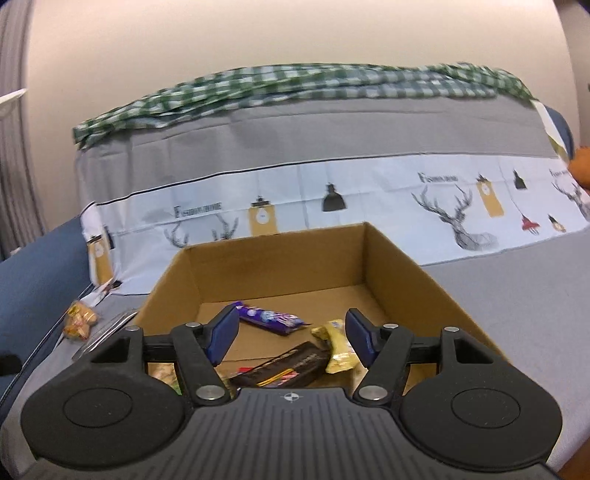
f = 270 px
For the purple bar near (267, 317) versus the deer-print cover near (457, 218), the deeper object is the deer-print cover.
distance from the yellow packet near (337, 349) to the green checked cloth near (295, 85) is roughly 62.3 centimeters
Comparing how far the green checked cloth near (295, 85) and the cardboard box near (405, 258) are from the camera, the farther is the green checked cloth.
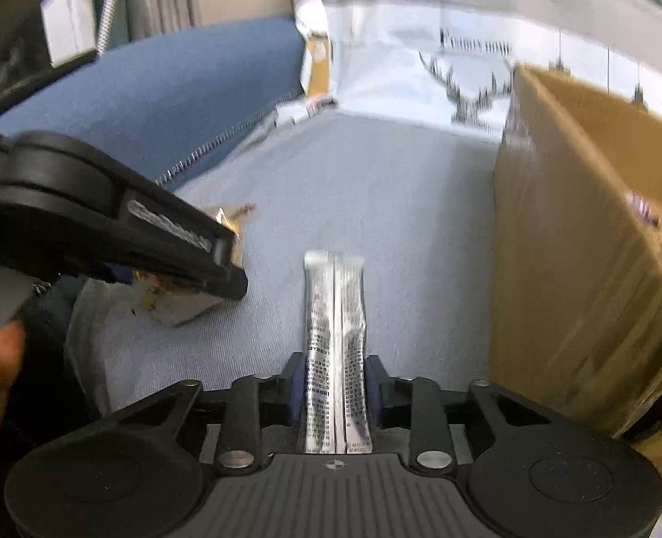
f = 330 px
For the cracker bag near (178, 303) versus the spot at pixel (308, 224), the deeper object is the spot at pixel (308, 224).
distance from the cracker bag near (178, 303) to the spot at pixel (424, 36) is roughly 58.1 centimeters
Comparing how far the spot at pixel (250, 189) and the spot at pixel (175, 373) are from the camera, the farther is the spot at pixel (250, 189).
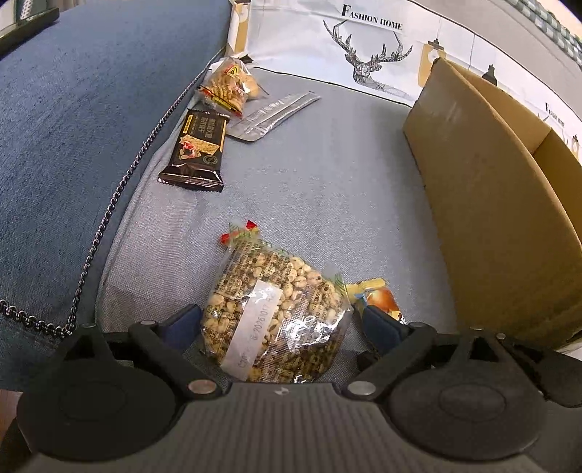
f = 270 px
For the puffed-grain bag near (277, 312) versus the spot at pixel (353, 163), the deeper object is the spot at pixel (353, 163).
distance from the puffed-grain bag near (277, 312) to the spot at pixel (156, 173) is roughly 16.6 centimeters
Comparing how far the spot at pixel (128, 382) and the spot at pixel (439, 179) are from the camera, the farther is the spot at pixel (439, 179).
